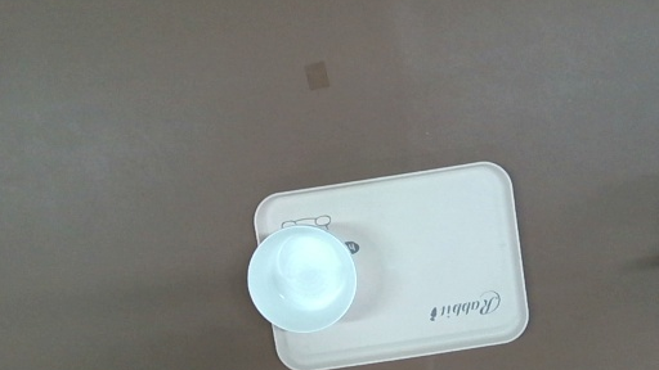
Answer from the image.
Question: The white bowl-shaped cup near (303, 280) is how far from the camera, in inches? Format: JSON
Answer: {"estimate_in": 23.0}

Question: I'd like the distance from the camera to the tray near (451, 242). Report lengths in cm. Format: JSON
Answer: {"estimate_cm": 59.5}

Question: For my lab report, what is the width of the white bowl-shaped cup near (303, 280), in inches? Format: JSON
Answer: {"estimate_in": 4.7}

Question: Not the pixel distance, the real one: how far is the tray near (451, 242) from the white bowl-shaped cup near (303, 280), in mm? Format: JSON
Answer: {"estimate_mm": 181}

